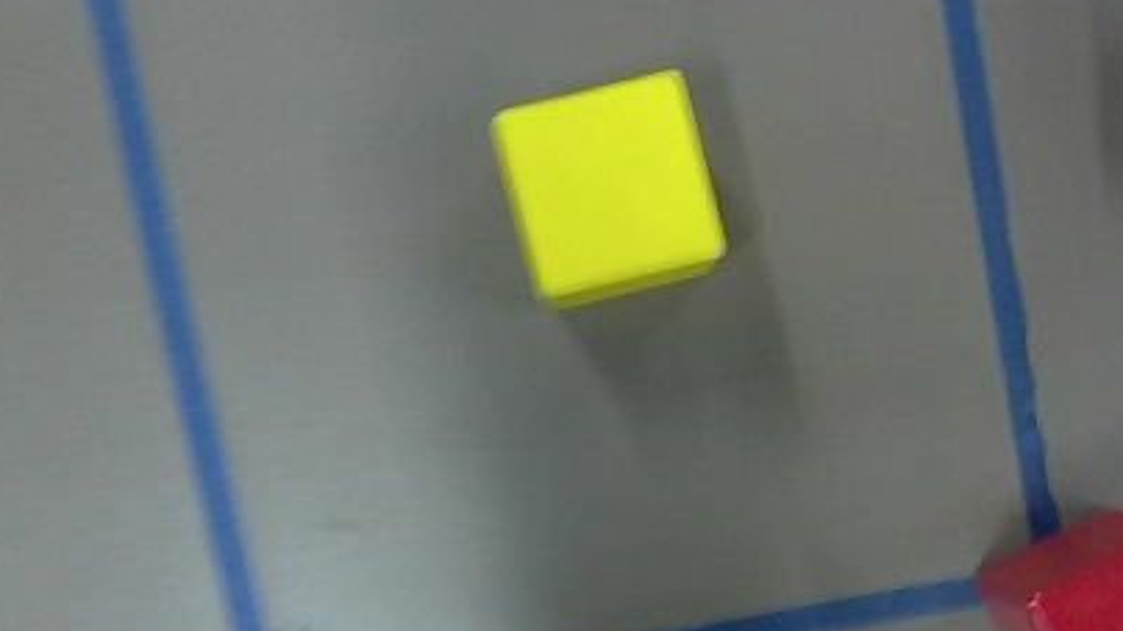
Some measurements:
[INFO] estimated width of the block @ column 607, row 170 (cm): 5.1
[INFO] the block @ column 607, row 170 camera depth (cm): 33.4
